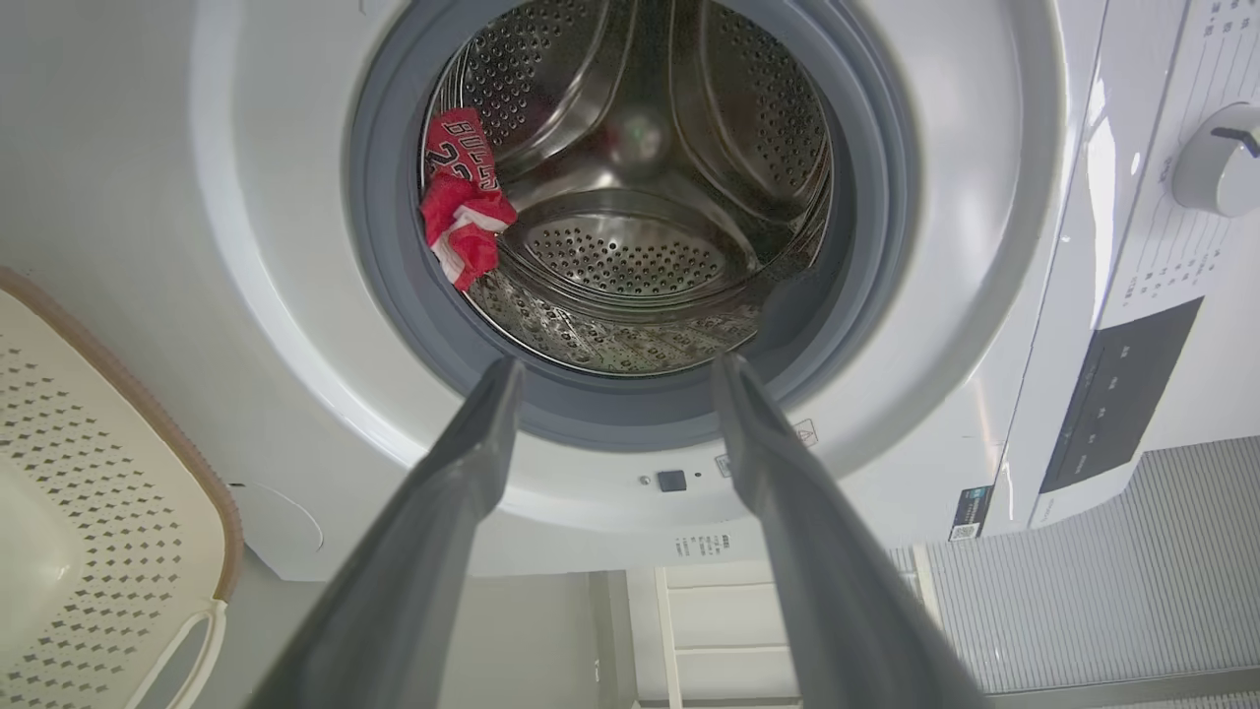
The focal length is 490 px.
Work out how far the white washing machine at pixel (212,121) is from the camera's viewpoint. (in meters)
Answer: 0.274 m
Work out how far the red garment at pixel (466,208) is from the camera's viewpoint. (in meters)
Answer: 0.397 m
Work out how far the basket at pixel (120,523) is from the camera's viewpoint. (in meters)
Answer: 0.367 m
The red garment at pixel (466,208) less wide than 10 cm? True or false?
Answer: true
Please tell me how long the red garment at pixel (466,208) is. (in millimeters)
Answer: 123 mm
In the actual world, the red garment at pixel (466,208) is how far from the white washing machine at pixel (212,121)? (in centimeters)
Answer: 16.7 cm
